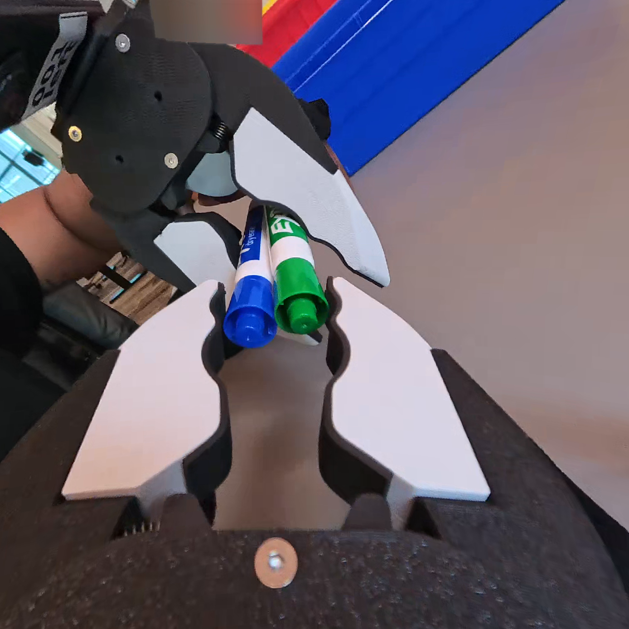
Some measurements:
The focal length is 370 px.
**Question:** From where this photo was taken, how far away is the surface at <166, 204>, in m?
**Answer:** Roughly 0.152 m.

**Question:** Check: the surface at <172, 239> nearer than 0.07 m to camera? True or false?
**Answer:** false

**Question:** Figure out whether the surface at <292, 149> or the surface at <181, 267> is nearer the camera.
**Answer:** That would be the surface at <292, 149>.

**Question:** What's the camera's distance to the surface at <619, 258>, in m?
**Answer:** Around 0.183 m.

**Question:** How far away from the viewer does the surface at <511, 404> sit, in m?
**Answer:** Roughly 0.171 m from the viewpoint.

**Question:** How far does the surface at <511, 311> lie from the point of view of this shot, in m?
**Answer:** 0.197 m, roughly.

